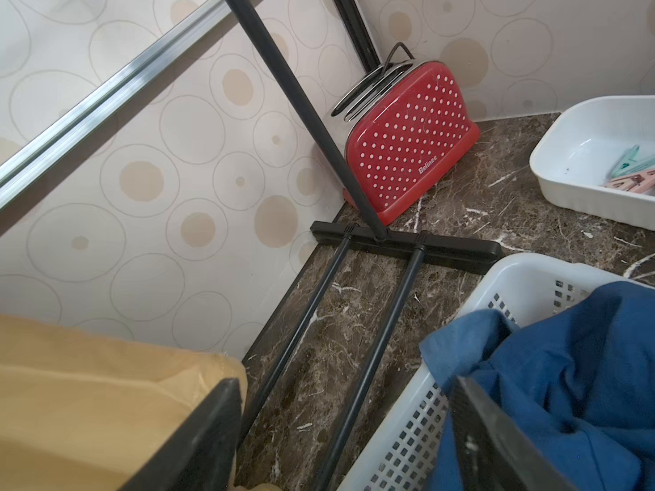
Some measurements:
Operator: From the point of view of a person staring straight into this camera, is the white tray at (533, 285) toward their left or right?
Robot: left
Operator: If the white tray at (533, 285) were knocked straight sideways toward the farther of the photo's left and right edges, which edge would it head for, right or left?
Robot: left
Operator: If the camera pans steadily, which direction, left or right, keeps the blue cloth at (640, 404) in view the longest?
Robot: right
